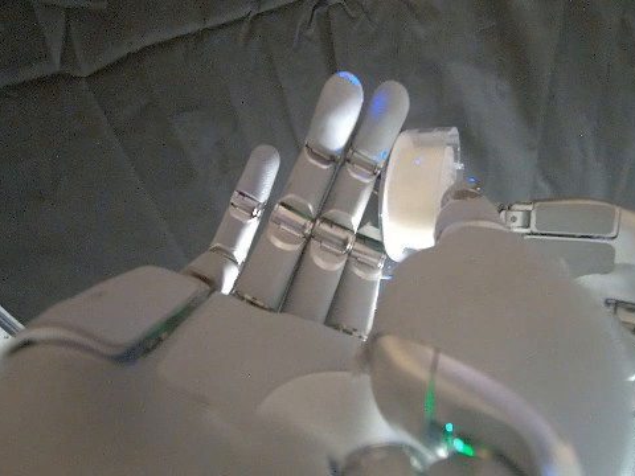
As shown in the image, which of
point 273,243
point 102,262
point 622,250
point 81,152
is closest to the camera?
point 273,243

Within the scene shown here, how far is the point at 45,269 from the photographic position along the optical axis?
1.898 ft

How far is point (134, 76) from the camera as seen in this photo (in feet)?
1.54

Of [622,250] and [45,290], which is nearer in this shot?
[622,250]

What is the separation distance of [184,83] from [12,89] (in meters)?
0.24

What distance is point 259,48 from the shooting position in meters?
0.48

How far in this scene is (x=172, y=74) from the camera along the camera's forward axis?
477mm

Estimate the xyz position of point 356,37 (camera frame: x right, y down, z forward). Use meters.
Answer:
(0.064, -0.303, 0.492)

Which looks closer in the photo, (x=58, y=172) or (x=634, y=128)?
(x=58, y=172)

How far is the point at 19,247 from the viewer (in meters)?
0.55

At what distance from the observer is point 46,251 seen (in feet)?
1.85

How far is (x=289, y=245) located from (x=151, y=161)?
512 millimetres

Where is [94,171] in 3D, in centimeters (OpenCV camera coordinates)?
(-38.5, -10.6, 51.5)

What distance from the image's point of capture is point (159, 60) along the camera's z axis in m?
0.47

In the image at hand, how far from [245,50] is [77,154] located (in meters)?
0.32

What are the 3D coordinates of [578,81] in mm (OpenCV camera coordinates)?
(503, -278, 570)

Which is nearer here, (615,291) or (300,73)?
(615,291)

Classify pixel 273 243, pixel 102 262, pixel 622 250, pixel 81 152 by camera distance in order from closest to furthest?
pixel 273 243
pixel 622 250
pixel 81 152
pixel 102 262

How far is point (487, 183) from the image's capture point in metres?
0.64

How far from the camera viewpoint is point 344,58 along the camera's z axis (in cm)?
50.3

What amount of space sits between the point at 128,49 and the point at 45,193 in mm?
276

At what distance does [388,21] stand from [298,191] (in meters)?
0.50

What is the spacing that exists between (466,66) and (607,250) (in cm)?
46.4
